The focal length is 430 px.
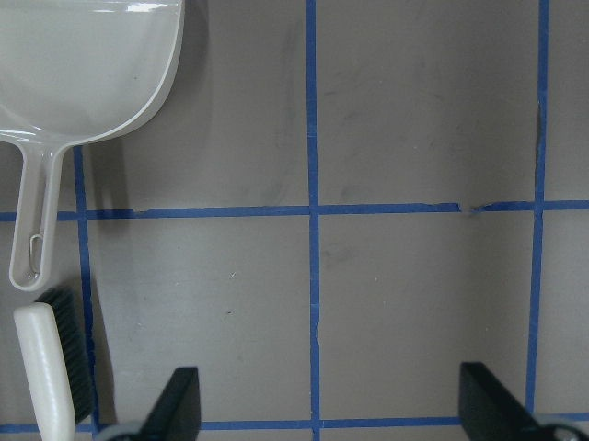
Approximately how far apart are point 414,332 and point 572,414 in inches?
8.08

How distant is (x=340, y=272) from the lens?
17.97 inches

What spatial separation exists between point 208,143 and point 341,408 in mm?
322

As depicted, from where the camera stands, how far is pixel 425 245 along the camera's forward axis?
454 mm

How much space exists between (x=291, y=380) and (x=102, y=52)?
397 mm

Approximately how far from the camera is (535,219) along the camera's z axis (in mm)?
450

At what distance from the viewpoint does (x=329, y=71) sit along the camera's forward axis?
0.43m

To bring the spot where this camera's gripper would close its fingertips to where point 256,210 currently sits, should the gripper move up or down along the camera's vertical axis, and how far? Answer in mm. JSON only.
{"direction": "up", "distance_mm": 69}

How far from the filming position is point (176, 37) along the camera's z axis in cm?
42.0

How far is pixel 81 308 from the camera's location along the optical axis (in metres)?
0.46

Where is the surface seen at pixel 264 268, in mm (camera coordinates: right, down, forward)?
(-33, 50, 456)

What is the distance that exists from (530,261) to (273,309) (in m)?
0.28

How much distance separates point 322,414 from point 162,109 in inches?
14.61

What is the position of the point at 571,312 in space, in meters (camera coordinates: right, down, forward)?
(0.300, 0.099, 0.462)

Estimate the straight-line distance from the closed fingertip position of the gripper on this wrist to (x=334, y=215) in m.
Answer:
0.30

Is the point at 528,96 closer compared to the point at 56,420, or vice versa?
the point at 56,420

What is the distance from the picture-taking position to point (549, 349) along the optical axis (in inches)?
18.36

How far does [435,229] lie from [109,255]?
347 millimetres

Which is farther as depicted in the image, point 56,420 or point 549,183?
point 549,183

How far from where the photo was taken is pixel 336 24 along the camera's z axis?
0.43 metres

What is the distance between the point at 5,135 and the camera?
1.398 ft

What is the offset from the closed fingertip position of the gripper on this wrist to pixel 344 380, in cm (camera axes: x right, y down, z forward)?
(4.2, 11.7, 30.9)

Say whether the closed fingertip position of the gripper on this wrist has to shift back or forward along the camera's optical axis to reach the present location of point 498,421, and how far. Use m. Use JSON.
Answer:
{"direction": "back", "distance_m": 0.044}

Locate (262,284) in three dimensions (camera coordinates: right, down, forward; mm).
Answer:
(-35, 67, 458)
